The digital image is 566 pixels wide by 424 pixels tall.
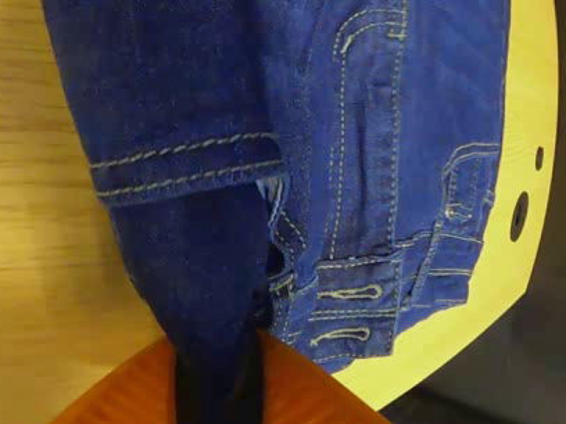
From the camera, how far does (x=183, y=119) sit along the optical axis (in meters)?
0.103

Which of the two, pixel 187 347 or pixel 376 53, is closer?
pixel 187 347

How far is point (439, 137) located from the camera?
251 mm

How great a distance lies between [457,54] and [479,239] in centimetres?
16.4

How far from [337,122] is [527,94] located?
31.7 cm

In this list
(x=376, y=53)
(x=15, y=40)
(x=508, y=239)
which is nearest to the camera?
(x=15, y=40)

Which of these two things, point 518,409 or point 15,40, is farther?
point 518,409

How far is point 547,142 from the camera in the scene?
45.3 centimetres

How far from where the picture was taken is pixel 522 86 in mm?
365

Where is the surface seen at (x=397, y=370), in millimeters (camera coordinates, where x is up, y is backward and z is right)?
(-148, -332, 95)

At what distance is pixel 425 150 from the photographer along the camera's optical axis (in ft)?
0.787

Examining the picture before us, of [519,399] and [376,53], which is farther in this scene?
[519,399]

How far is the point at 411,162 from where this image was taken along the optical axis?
0.230m

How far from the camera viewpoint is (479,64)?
0.274 m

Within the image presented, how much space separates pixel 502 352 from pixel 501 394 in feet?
0.263

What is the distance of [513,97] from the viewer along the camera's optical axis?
1.156 feet

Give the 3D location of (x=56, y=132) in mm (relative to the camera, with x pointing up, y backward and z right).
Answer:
(25, -118, -68)

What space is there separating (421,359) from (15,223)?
1.131ft

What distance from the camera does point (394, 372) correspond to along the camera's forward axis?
33.1 cm

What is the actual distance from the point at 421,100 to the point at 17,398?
0.804 ft

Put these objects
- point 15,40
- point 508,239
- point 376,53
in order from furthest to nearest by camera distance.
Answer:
point 508,239 > point 376,53 > point 15,40

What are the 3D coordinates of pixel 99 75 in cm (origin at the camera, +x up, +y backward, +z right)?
(3.6, -9.3, -4.3)

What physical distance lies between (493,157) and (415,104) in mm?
133
